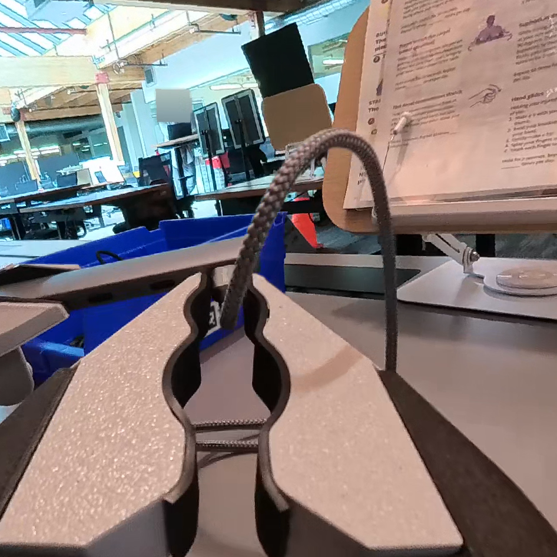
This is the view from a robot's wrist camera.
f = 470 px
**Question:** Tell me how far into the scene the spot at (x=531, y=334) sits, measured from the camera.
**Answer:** 0.402 m

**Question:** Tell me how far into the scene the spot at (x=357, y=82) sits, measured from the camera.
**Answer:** 0.502 m

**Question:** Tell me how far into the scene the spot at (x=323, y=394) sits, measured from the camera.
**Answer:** 0.088 m

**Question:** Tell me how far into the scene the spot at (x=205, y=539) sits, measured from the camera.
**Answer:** 0.222 m

